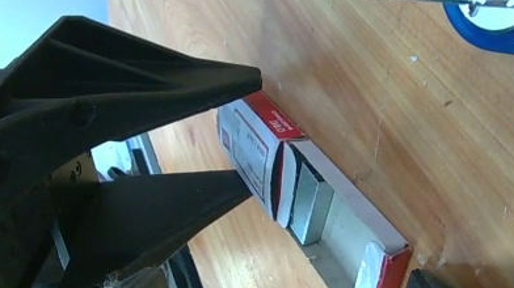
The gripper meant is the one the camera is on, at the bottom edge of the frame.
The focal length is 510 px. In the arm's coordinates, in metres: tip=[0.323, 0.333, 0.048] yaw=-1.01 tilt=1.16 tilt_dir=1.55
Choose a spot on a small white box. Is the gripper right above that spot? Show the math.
Small white box: pixel (357, 252)
Going straight down, the gripper lands at: (362, 262)
Error right in the picture ≈ -0.007 m
Error up in the picture ≈ 0.000 m
Picture right, in the arm's axes = (cos(yaw), sin(yaw)) = (cos(-1.01), sin(-1.01)) = (0.532, -0.847)
Picture up, in the arm's axes = (-sin(yaw), cos(yaw)) = (0.847, 0.532)
Move = error right × picture right + error up × picture up = -0.007 × (0.532, -0.847) + 0.000 × (0.847, 0.532) = (-0.004, 0.006) m
Goal = tip + move = (0.323, 0.333) + (-0.004, 0.006) = (0.319, 0.339) m
Distance to move = √((-0.004)² + 0.006²) = 0.007 m
Lined up (within 0.02 m)? 0.007 < 0.02, so yes
